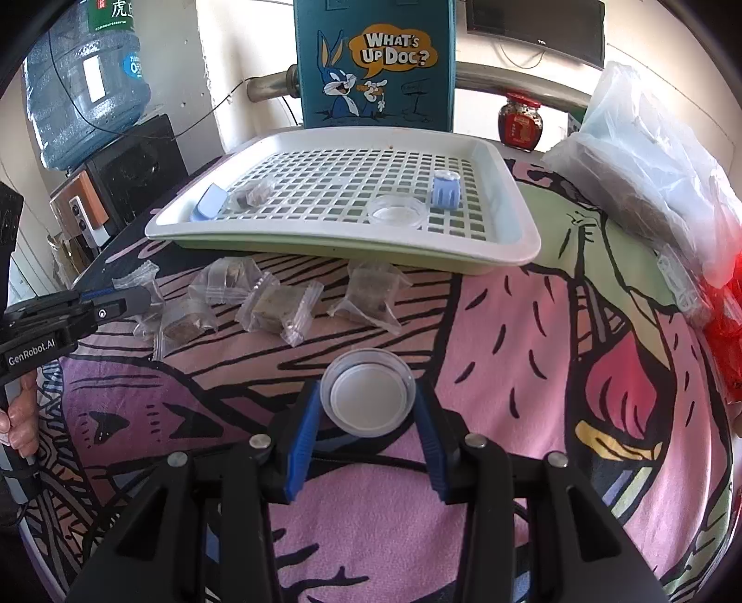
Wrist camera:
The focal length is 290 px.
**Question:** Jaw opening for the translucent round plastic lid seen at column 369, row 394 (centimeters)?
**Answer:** ~4.2 centimeters

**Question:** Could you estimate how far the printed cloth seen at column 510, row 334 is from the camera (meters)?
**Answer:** ~0.146 meters

